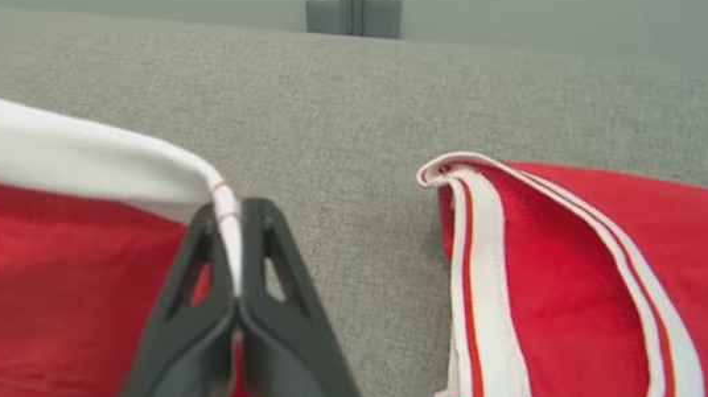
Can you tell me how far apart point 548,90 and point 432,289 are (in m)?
0.140

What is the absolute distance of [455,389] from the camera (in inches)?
8.59

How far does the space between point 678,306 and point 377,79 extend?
0.591ft

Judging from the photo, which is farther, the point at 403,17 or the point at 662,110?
the point at 403,17

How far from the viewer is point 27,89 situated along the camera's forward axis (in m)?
0.348

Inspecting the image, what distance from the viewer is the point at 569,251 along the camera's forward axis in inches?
9.58

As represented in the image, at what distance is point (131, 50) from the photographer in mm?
377

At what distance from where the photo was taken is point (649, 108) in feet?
1.121

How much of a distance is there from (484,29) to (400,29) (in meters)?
0.078

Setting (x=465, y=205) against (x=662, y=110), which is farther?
(x=662, y=110)

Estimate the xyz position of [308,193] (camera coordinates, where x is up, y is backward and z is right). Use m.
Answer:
(0.002, -0.292, -0.020)

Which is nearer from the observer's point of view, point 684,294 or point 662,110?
point 684,294

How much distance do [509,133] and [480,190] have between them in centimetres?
9.5

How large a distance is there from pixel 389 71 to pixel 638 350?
191 millimetres

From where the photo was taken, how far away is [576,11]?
0.633 metres

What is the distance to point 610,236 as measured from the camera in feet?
0.757

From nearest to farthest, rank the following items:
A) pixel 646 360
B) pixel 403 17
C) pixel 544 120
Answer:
pixel 646 360 → pixel 544 120 → pixel 403 17

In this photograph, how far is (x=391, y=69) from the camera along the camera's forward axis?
1.179 ft

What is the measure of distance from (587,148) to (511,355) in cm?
13.2

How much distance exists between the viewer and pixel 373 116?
330mm

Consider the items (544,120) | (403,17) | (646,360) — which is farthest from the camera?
(403,17)

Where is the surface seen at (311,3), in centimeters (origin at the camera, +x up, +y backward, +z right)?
(19.8, -66.1, -4.3)

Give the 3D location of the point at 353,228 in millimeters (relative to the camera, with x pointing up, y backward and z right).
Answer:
(-12, -278, -1)
